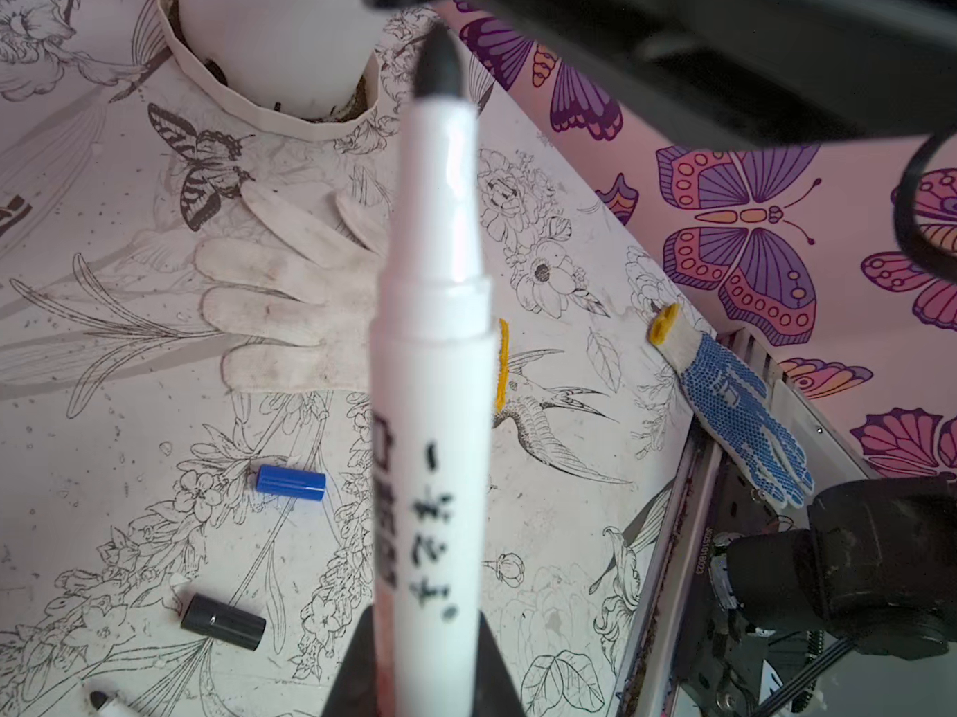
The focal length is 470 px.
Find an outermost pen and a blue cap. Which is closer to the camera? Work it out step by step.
Outermost pen: at (440, 210), depth ≈ 4.4 cm
Blue cap: at (278, 480), depth ≈ 23.3 cm
Compare the depths: 4.4 < 23.3
Answer: outermost pen
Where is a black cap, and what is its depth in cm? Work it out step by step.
Pixel: (213, 619)
Opposite edges: (186, 609), (261, 638)
Apparent span = √((261 − 186)² + (638 − 609)²) = 80 px
Actual span ≈ 3.4 cm
Depth = focal length × actual span ÷ apparent span = 470 × 3.4 ÷ 80 = 20.0 cm
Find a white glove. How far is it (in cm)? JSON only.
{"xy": [324, 276], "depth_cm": 30.4}
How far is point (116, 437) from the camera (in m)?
0.220
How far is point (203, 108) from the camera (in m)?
0.316
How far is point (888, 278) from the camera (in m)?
0.462
